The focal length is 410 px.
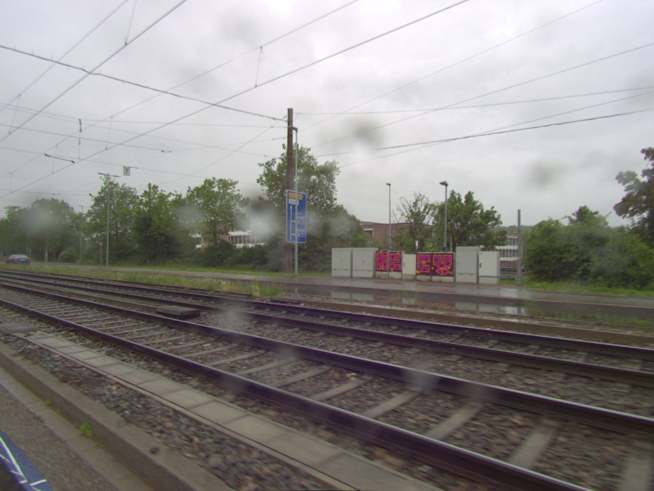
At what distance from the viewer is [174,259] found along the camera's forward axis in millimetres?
56113

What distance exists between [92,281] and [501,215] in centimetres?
3082

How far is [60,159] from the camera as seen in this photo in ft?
59.6

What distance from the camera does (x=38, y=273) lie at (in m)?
29.8

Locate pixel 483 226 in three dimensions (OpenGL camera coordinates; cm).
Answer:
(1330, 157, -3467)

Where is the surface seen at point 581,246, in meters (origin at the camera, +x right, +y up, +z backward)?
(10.48, -0.05, -16.78)

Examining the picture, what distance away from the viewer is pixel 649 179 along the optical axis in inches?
1195

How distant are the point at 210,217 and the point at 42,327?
140 feet

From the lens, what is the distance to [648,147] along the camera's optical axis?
94.8 ft

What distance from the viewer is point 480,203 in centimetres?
3802

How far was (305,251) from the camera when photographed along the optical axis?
45.1m

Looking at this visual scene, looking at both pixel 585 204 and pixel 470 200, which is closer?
pixel 585 204

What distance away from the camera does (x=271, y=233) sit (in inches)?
1652

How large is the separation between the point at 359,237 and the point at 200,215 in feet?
68.4

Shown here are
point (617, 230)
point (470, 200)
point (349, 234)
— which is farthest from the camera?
point (349, 234)

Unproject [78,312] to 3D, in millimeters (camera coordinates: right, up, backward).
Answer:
(-6537, -1710, -10741)

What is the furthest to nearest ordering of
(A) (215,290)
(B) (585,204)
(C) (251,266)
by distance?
(C) (251,266)
(B) (585,204)
(A) (215,290)

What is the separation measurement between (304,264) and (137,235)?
28.6m

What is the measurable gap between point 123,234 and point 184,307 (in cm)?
6128

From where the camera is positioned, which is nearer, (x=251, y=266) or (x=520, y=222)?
(x=520, y=222)

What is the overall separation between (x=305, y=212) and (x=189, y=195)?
27398 millimetres

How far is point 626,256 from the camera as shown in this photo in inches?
631

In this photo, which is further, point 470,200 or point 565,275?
point 470,200
